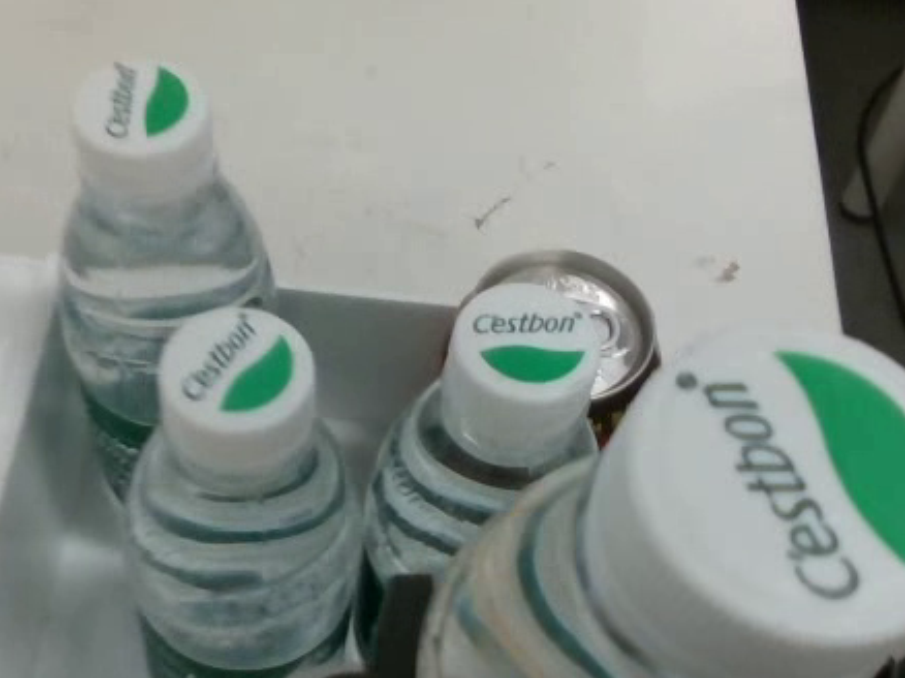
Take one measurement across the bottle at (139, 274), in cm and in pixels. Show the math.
Actual size ≈ 5.6 cm
Opposite edges: (61, 297), (261, 240)
Apparent size = √((261 − 61)² + (297 − 240)²) = 208 px
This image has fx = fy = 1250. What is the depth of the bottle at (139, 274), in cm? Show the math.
Distance = focal length × actual size ÷ apparent size = 1250 × 5.6 ÷ 208 = 33.7 cm
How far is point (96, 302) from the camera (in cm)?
32.8
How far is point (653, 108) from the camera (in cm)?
57.1
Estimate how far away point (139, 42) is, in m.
0.568
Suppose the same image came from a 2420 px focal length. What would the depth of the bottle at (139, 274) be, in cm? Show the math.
Distance = focal length × actual size ÷ apparent size = 2420 × 5.6 ÷ 208 = 65.2 cm
